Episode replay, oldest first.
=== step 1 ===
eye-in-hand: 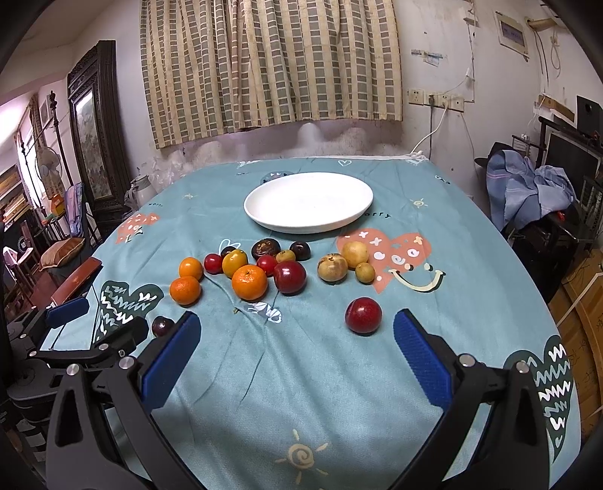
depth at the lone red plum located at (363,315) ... 218 millimetres.
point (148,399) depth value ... 52 millimetres.
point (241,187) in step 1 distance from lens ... 598 millimetres.
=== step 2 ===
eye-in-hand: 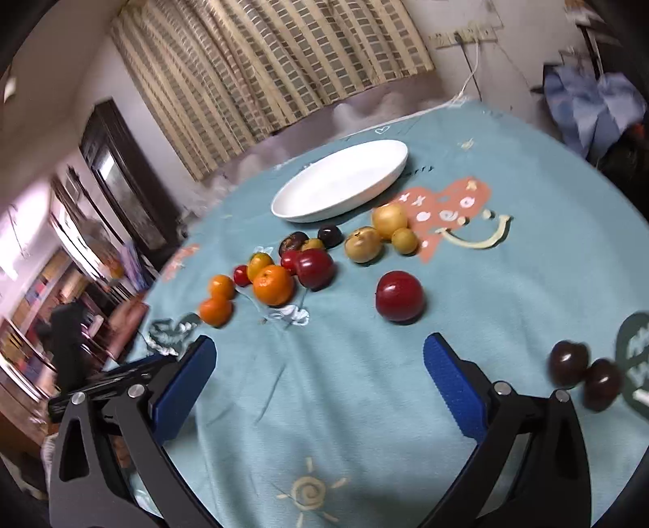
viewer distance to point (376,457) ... 115 millimetres.
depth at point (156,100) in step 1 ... 1024 millimetres.
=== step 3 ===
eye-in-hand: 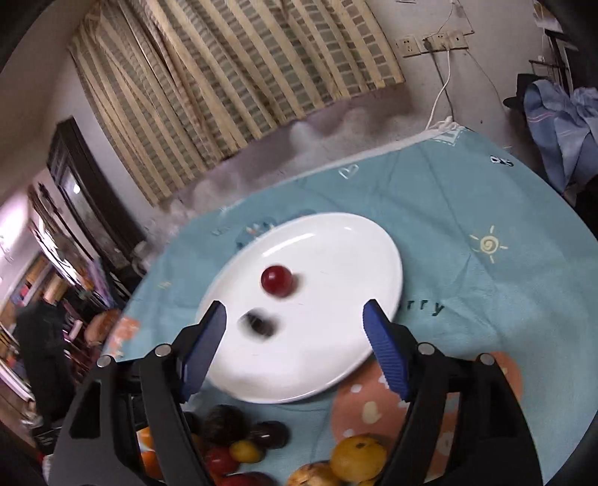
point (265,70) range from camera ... 729 millimetres.
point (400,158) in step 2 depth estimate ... 355 millimetres.
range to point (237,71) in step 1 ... 848 millimetres.
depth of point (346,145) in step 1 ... 1149 millimetres.
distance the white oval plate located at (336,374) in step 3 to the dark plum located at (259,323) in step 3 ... 124 millimetres.
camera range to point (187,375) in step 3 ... 67 millimetres.
